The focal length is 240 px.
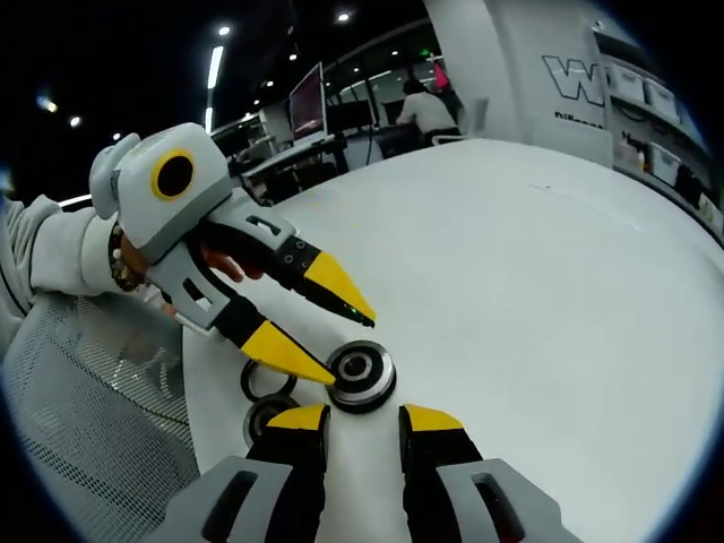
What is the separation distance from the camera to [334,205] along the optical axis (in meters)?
0.414

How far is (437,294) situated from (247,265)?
0.480 ft

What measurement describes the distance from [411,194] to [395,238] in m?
0.151

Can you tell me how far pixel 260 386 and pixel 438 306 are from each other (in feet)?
0.485

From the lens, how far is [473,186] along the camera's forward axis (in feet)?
1.182

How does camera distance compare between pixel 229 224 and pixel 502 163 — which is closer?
pixel 229 224

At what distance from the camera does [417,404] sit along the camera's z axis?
125 mm

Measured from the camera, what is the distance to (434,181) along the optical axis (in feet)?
1.341

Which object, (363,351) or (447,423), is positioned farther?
(363,351)

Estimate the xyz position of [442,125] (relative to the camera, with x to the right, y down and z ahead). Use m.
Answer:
(0.653, -1.371, 1.596)

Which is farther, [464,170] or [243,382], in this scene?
[464,170]

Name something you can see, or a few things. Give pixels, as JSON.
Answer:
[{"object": "loose black ring", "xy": [267, 382]}]

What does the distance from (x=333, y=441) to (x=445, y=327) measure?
0.106m

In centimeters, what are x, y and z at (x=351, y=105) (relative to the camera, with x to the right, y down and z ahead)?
(-15.1, -197.7, 204.4)

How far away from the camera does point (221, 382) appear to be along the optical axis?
0.534ft

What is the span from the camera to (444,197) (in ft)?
1.119

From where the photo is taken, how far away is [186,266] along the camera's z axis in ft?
0.367

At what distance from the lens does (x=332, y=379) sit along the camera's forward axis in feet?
0.376
